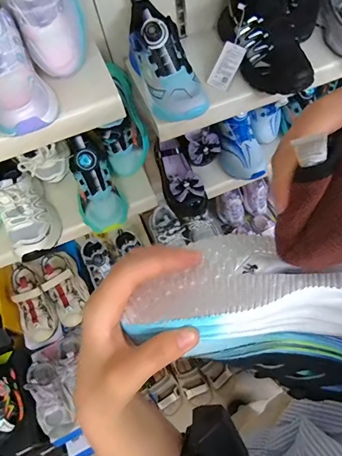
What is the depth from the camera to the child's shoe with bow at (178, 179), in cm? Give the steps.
Edges: (166, 141), (193, 217)
Actual span parallel to the image plane ~ 19.1 cm
Span in pixels = sqrt((193 - 166)**2 + (217 - 141)**2) = 81 px
Focal length ~ 350 px
Distance from the camera = focal length * actual span / span in pixels = 350 * 19.1 / 81 = 82.5 cm
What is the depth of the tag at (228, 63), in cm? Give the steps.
Edges: (237, 44), (216, 87)
Actual span parallel to the image plane ~ 8.8 cm
Span in pixels = sqrt((237 - 216)**2 + (87 - 44)**2) = 48 px
Distance from the camera = focal length * actual span / span in pixels = 350 * 8.8 / 48 = 64.2 cm
